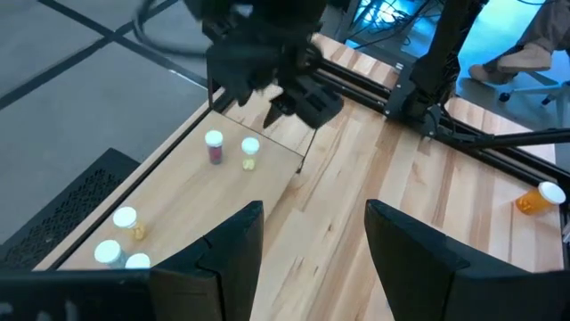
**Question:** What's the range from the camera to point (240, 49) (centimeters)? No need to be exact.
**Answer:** I'd say 26cm.

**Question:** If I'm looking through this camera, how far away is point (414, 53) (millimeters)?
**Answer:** Somewhere near 2119mm.

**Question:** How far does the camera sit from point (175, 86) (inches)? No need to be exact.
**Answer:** It's about 68in away.

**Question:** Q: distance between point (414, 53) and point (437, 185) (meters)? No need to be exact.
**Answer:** That's roughly 1.86m.

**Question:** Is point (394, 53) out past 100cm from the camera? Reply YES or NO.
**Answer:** YES

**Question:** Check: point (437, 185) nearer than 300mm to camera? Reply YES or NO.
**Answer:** NO

